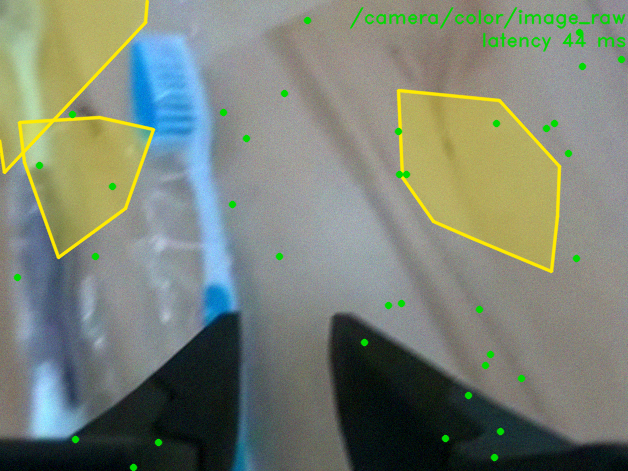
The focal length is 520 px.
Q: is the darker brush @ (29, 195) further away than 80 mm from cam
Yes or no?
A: Yes
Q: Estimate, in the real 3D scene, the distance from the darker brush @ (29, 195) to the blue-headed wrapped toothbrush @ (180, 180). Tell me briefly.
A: Roughly 38 mm.
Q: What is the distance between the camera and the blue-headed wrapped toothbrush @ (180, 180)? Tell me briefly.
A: The blue-headed wrapped toothbrush @ (180, 180) sits about 129 mm away.
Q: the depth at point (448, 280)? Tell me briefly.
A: Somewhere near 125 mm.
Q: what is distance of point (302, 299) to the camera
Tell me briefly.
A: About 123 mm.
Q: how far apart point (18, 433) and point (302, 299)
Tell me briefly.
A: roughly 75 mm
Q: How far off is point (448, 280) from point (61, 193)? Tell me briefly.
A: approx 98 mm
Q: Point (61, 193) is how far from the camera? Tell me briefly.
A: Point (61, 193) sits about 127 mm away.
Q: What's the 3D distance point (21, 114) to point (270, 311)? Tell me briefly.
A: Around 86 mm, point to point.
